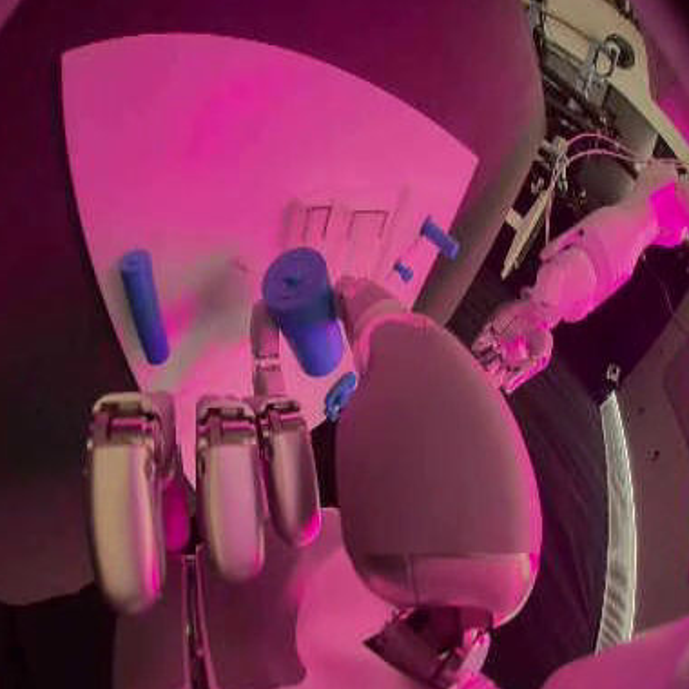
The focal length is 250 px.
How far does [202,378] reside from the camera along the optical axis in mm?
155

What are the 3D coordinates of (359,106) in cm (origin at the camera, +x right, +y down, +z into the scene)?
(1.2, -11.7, 12.6)

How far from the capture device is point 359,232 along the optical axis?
0.169 meters

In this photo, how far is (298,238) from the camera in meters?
0.146

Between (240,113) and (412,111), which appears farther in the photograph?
(412,111)

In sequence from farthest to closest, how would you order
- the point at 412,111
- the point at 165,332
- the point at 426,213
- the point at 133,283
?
the point at 426,213 → the point at 412,111 → the point at 165,332 → the point at 133,283

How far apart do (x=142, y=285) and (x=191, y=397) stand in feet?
0.314

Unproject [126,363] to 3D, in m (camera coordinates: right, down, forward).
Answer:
(-0.124, 0.006, 0.105)

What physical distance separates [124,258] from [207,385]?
101 mm

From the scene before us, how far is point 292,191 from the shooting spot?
0.132m

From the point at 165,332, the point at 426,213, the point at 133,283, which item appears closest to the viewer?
the point at 133,283

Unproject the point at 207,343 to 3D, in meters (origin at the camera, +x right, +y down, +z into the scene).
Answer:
(-0.089, -0.002, 0.145)

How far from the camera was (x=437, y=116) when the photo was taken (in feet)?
0.582

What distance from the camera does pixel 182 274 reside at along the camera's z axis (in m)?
0.108

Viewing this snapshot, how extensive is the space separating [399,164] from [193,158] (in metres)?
0.157

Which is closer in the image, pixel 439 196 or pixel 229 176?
pixel 229 176

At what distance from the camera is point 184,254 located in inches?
4.07

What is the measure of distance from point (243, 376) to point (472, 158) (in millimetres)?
332

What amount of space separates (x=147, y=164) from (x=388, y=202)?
0.179m

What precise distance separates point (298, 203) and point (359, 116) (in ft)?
0.200

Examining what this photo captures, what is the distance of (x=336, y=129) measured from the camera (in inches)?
4.98

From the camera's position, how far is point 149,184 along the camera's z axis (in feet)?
0.243
